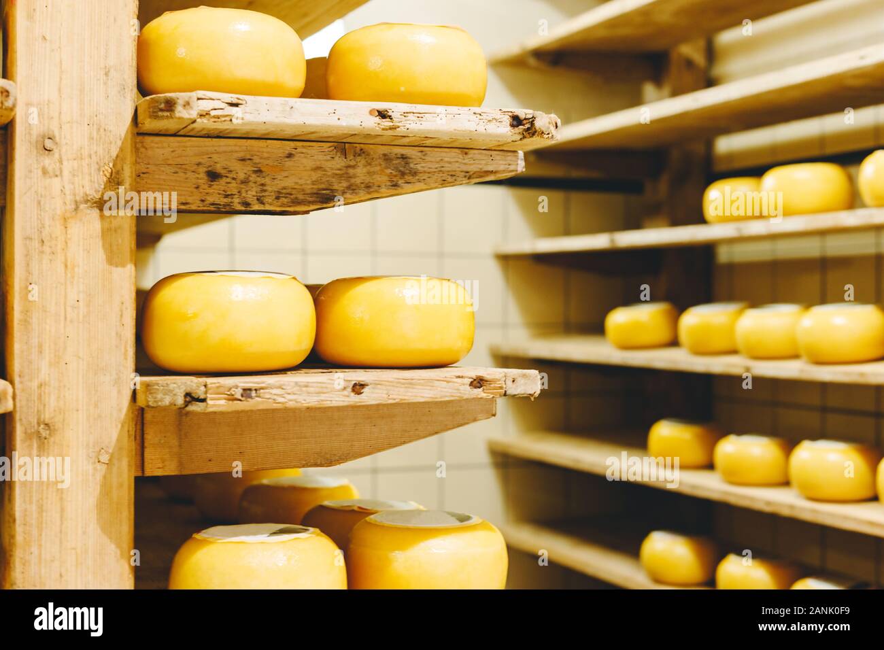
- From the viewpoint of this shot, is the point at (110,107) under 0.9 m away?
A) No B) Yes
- A) No
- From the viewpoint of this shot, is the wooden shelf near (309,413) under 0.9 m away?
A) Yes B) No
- B) No
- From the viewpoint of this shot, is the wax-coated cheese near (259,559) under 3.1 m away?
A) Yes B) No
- A) Yes
